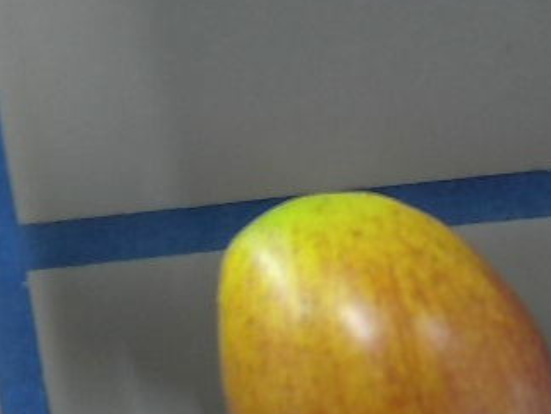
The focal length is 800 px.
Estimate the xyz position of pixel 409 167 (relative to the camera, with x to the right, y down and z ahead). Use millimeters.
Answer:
(29, -9, 170)

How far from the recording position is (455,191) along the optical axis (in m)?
0.169

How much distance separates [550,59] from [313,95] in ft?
0.164

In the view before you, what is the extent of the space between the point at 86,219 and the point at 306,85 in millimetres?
55

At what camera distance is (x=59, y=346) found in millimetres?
187

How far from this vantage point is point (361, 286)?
12.4cm

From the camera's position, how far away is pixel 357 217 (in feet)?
0.443

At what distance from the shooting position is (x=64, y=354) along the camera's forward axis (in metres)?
0.187

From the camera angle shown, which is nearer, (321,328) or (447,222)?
(321,328)

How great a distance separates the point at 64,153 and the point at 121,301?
0.034 m

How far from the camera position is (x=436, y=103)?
167mm

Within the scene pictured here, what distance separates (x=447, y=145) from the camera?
16.9 cm

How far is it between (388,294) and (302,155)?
0.056 meters

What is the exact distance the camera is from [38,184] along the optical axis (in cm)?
18.1

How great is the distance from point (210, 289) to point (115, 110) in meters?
0.043

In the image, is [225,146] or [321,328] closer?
[321,328]

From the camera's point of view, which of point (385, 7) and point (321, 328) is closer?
point (321, 328)

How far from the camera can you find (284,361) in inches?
4.91

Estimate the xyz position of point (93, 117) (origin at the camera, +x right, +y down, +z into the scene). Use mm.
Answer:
(-37, -18, 177)

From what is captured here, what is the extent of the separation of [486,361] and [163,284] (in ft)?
0.271

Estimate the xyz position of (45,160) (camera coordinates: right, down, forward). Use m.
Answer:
(-0.048, -0.010, 0.180)
